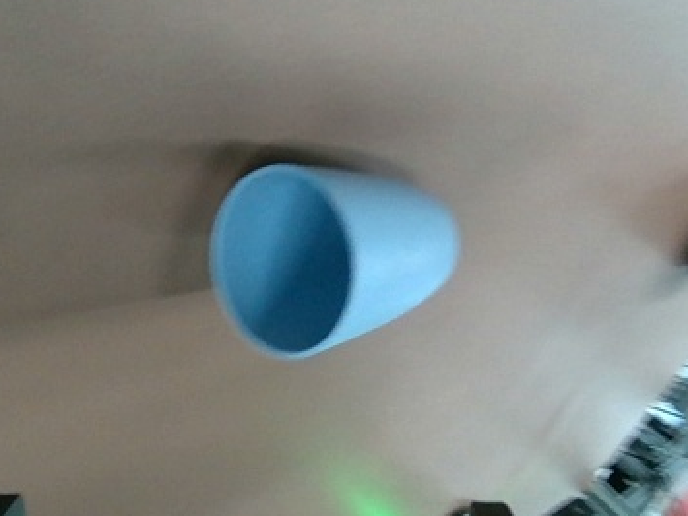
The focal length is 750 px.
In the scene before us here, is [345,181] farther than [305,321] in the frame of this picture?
No

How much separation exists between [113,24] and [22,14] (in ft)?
0.097

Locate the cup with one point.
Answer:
(332,257)

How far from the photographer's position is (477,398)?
27.77 inches

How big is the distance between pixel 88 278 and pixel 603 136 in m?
0.386

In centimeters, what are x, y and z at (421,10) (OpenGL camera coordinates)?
(3.3, 10.7, -32.9)

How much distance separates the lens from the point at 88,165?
258 millimetres

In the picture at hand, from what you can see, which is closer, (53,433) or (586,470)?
(53,433)

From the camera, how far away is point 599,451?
130.9 centimetres

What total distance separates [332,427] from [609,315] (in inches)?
16.92

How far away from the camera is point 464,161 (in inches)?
17.00

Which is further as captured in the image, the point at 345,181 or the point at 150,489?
the point at 150,489

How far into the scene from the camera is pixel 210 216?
316mm

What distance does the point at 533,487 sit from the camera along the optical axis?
114.4 centimetres

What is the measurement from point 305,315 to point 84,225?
10.9cm

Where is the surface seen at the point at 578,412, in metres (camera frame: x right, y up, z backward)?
(0.312, -0.206, -1.023)

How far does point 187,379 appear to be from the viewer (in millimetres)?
376

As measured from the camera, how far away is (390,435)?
24.07 inches
